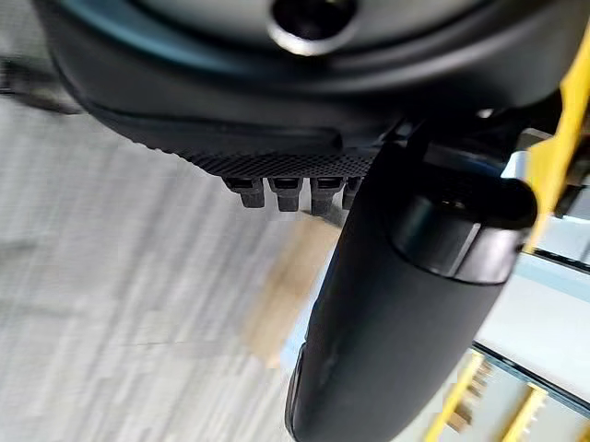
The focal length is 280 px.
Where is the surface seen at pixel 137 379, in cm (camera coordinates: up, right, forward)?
(-40.9, -48.4, 78.3)

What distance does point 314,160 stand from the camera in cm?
8.3

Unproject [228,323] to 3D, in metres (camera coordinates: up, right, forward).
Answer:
(-0.303, -0.276, 0.940)

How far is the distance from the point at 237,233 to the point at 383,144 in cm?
79.4

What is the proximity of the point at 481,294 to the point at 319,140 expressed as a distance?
0.05m

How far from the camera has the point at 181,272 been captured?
0.74m

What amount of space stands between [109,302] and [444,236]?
78.8 centimetres

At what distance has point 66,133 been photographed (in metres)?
0.48

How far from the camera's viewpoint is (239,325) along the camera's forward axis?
98.2 cm

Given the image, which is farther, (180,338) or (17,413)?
(180,338)

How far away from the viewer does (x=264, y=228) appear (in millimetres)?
884

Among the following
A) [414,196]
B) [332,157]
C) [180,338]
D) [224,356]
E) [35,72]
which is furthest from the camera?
[224,356]

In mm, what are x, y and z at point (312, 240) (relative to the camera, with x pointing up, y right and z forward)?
(-25, 5, 925)

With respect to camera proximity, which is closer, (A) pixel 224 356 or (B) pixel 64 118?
(B) pixel 64 118

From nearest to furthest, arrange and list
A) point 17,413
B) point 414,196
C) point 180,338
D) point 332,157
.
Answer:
1. point 414,196
2. point 332,157
3. point 17,413
4. point 180,338

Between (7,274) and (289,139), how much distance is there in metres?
0.71

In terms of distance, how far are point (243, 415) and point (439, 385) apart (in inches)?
55.52

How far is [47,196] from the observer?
1.631 feet

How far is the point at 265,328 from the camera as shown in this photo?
0.92 metres

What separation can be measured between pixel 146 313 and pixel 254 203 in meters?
0.71

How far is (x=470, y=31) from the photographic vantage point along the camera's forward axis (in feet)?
0.13

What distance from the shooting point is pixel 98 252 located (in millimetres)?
590

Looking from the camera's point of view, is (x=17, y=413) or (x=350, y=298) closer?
(x=350, y=298)
